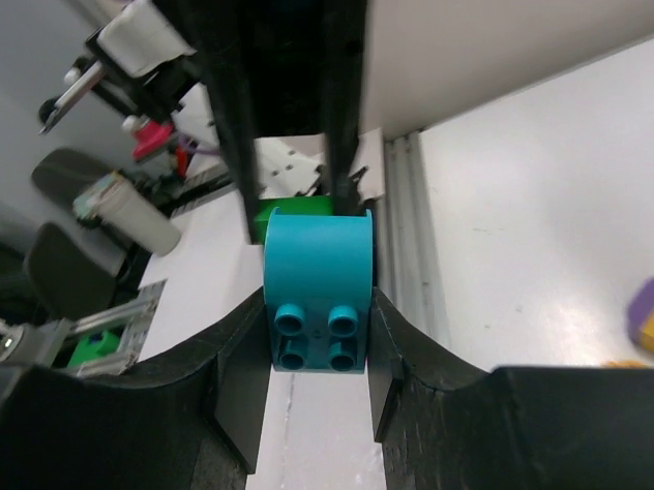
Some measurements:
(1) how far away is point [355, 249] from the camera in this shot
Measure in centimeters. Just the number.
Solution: 11.9
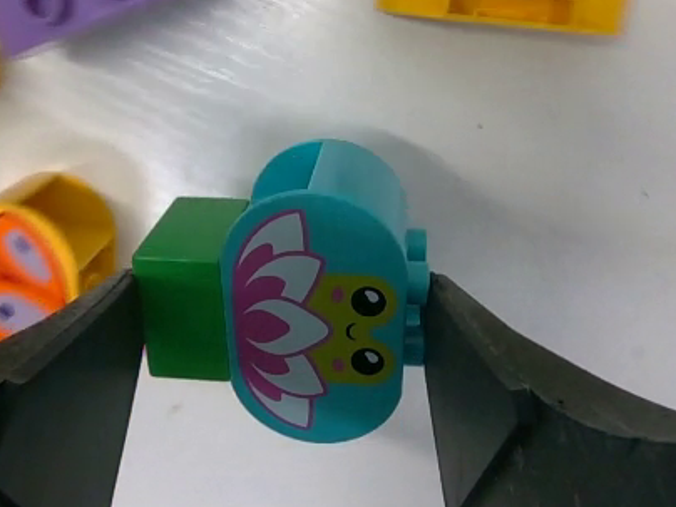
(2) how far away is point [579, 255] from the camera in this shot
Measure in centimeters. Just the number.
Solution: 19.8
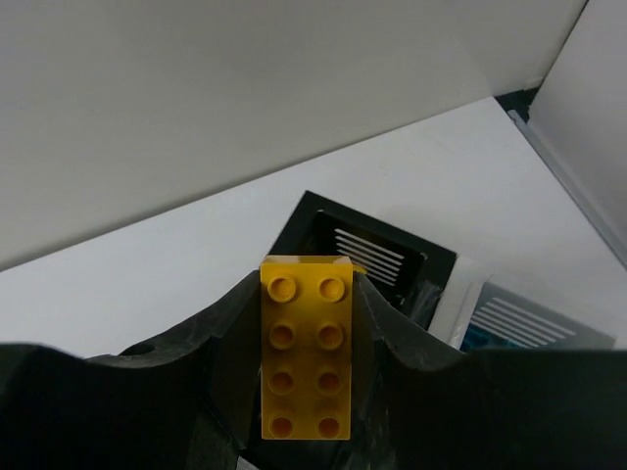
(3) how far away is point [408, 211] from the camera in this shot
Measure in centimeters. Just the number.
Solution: 39.3
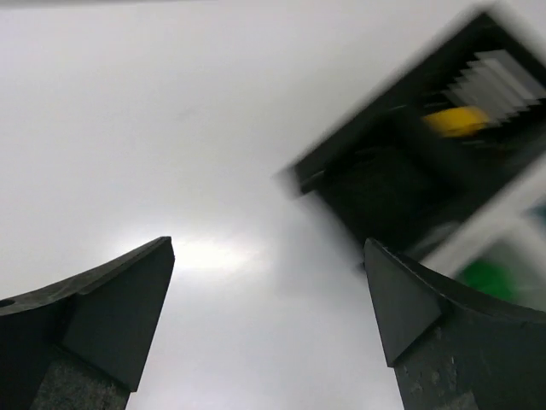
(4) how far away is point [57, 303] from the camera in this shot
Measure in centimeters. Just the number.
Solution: 7.6
